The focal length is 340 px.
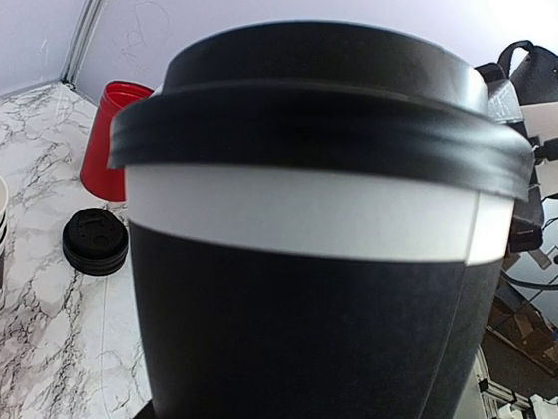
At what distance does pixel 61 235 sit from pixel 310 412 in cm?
44.2

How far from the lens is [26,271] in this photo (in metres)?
0.312

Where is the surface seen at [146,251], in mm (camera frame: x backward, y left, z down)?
(-52, 22, 7)

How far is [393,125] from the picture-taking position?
0.035 metres

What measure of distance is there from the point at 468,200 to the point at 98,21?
0.846 metres

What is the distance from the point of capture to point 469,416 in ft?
1.746

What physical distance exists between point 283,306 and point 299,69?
0.099 feet

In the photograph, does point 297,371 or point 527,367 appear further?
point 527,367

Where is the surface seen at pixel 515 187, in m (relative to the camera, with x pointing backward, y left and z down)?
(-0.043, -0.037, -0.004)

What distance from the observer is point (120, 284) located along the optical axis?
0.383 meters

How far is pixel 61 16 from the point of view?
524 mm

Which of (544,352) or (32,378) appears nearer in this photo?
(32,378)

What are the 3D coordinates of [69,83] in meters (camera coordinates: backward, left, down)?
(-0.670, 0.512, -0.306)

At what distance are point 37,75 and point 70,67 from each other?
99mm

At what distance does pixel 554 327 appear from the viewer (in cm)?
265.2

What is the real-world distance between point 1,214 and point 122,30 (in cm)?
59.7

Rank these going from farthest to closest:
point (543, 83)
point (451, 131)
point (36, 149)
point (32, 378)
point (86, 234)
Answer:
point (36, 149) > point (86, 234) > point (32, 378) > point (543, 83) > point (451, 131)

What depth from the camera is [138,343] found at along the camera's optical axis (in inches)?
13.35

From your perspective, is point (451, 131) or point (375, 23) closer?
point (451, 131)

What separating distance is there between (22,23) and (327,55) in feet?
2.337

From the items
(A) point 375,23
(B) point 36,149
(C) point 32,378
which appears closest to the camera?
(C) point 32,378

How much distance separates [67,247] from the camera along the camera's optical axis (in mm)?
350

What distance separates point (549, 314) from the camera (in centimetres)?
256.8
